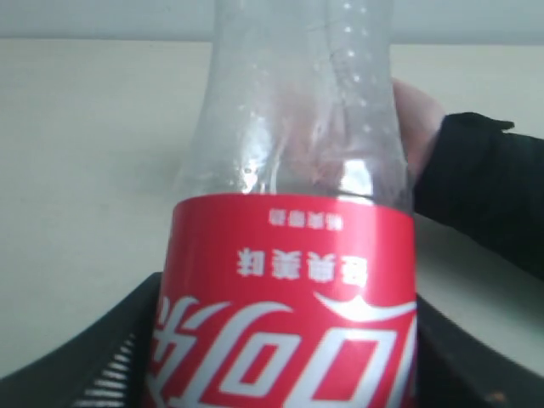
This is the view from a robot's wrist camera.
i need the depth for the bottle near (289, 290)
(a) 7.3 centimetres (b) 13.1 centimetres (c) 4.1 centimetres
a
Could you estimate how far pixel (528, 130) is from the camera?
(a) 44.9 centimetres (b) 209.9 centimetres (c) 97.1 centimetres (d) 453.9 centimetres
a
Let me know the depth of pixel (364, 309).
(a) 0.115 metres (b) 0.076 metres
b
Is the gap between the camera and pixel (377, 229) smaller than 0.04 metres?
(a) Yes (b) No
b
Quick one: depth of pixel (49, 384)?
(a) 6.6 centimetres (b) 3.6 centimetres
a
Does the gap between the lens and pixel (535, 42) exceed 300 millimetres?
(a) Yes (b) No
a
